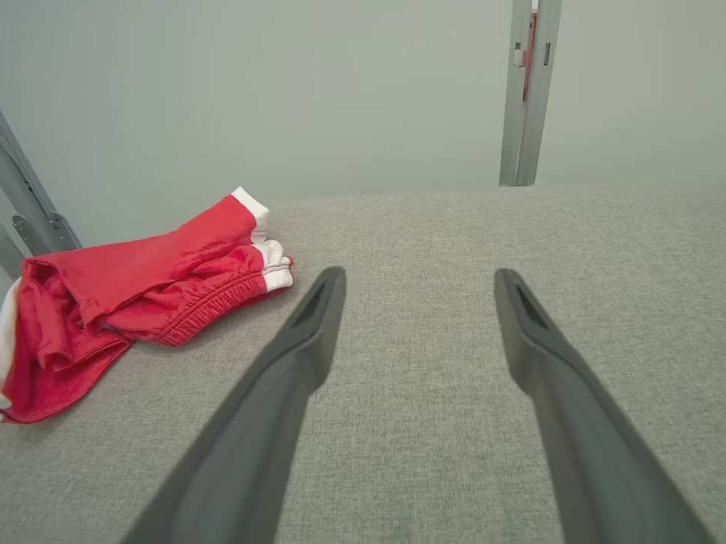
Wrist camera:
which farther the point at (234, 142) vs the point at (595, 349) ... The point at (234, 142).
farther object (the point at (224, 162) | the point at (445, 251)) ... The point at (224, 162).
direct distance the point at (589, 340)–the point at (445, 251) ... 5.3in.
camera depth of the point at (165, 294) ... 11.0in.
the point at (589, 340) range from camera ... 8.7in.
